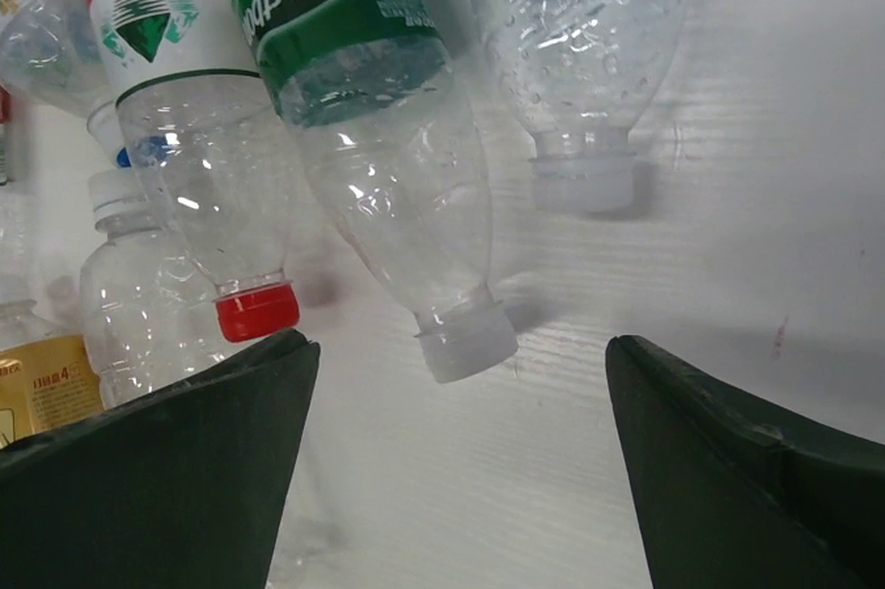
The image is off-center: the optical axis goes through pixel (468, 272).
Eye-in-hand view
**What is the position of the bottle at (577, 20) relative to the gripper's fingertip point, as x, y, z in centimeters with camera axes x right, y down, z forward?**
(3.3, -8.8, 0.7)

